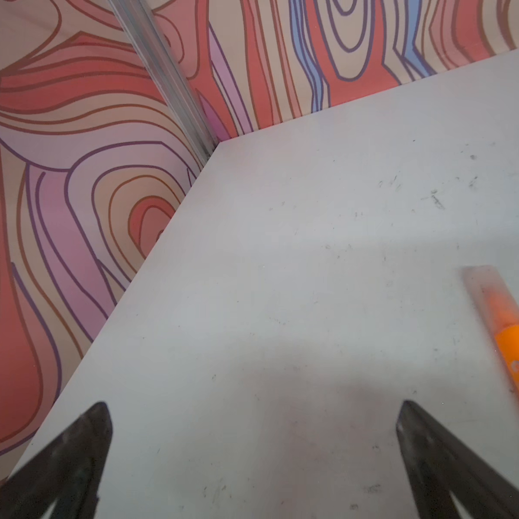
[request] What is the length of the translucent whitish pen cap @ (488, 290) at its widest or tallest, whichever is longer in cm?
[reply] A ruler laid along the translucent whitish pen cap @ (488, 290) would read about 3.9cm.
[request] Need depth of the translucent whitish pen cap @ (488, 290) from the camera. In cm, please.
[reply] The translucent whitish pen cap @ (488, 290) lies at roughly 15.5cm from the camera.
